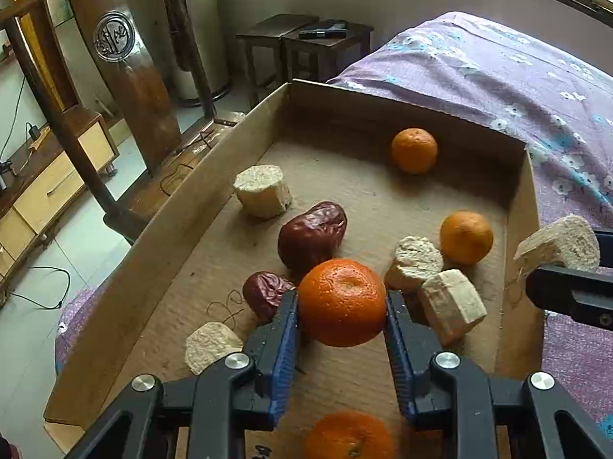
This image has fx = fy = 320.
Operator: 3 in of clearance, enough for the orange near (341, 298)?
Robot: Yep
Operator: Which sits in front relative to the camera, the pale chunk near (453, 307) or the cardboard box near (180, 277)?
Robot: The pale chunk
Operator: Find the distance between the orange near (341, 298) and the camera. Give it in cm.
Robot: 10.5 cm
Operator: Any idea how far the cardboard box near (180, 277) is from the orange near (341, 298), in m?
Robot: 0.123 m
